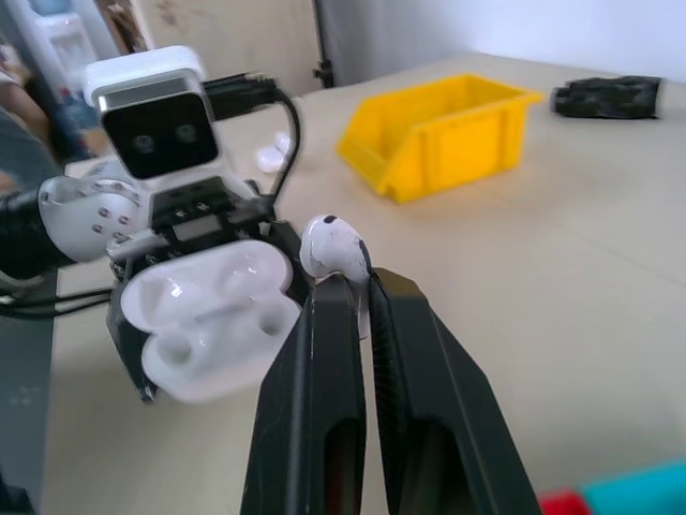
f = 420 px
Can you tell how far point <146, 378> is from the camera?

146 millimetres

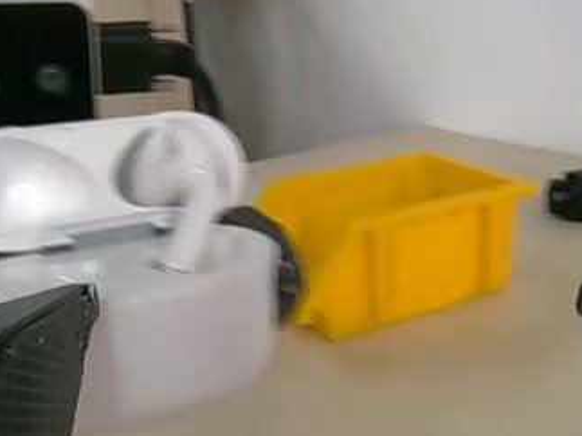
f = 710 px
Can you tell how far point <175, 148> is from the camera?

125 millimetres

